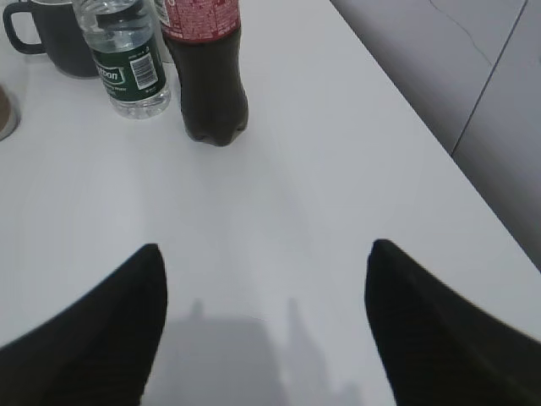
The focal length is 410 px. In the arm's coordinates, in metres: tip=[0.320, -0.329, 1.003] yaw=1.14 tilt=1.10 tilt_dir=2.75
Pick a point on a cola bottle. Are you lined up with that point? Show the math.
Cola bottle: pixel (207, 68)
Spot straight below the gripper: (287, 398)
Gap right in the image ≈ -0.047 m
Gap up in the image ≈ 0.204 m
Image right, in the arm's axes = (cos(yaw), sin(yaw)) = (cos(1.14), sin(1.14)) = (0.418, 0.909)
Image up, in the arm's axes = (-sin(yaw), cos(yaw)) = (-0.909, 0.418)
Move = gap right × image right + gap up × image up = -0.047 × (0.418, 0.909) + 0.204 × (-0.909, 0.418) = (-0.205, 0.043) m
Target = tip + move = (0.320, -0.329) + (-0.205, 0.043) = (0.115, -0.286) m
Length of the move = √((-0.205)² + 0.043²) = 0.209 m
Lined up (within 0.02 m)? 0.209 ≥ 0.02, so no
